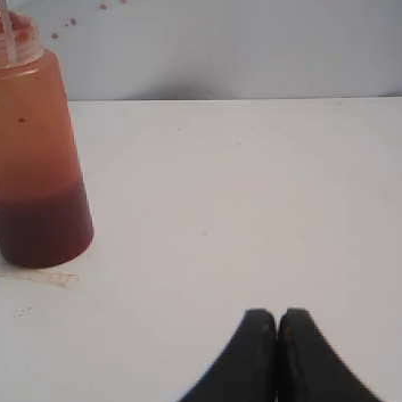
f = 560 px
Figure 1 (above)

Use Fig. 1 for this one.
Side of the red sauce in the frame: left.
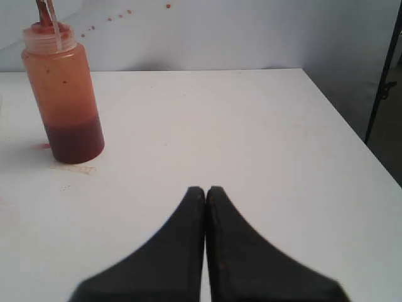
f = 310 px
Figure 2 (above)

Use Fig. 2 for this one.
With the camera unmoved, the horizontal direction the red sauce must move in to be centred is right.
